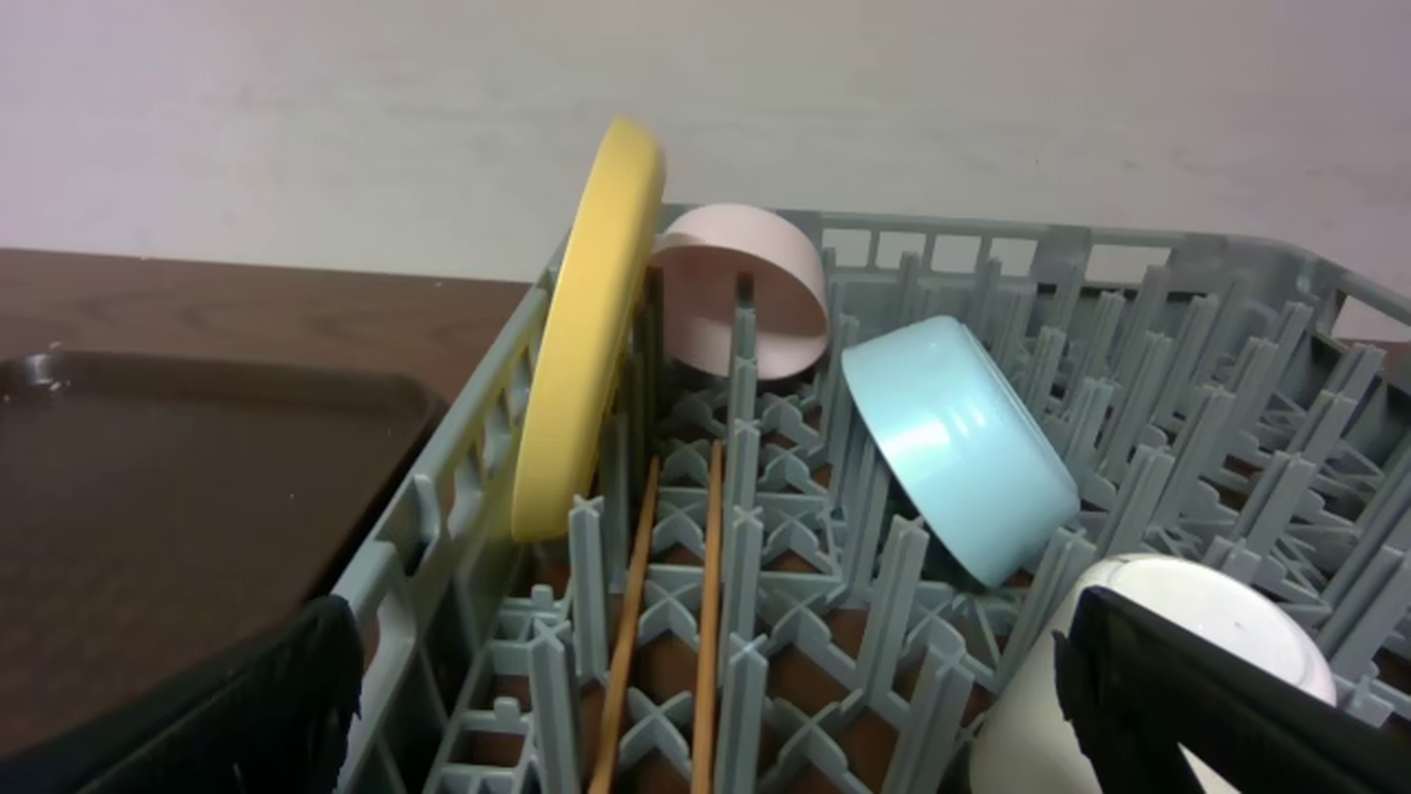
Question: longest dimension the yellow plate
I need it in inches.
Answer: 6.2 in

Question: What's the distance from my viewpoint to the white-pink bowl located at column 728, row 241 (inches)?
Answer: 14.4 in

Question: Width across the yellow plate, please. I need it in inches.
Answer: 1.0 in

Question: Quick one: depth of the yellow plate (inches)?
Answer: 9.3 in

